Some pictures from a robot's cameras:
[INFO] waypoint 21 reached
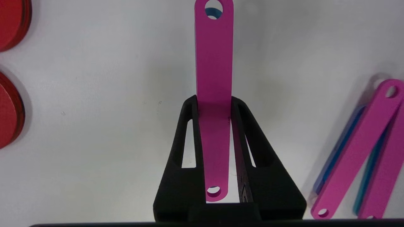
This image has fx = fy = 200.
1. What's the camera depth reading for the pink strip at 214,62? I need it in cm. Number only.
11
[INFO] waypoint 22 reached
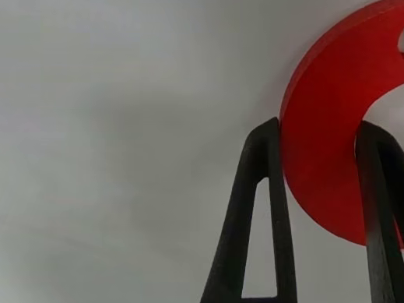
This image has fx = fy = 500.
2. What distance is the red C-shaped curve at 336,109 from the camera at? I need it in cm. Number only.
12
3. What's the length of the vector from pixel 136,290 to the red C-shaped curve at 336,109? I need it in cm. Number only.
13
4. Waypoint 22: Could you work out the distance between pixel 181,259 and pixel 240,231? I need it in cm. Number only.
10
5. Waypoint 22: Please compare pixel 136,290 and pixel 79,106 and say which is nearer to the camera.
pixel 79,106
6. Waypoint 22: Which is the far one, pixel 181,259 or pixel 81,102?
pixel 181,259
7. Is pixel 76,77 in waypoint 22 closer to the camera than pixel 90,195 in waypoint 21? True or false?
True.
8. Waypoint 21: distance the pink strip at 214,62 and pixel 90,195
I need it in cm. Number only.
16
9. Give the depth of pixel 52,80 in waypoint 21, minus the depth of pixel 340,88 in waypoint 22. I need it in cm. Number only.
3
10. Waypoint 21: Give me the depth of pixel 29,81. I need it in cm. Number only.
15
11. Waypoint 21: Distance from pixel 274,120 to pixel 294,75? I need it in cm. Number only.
4
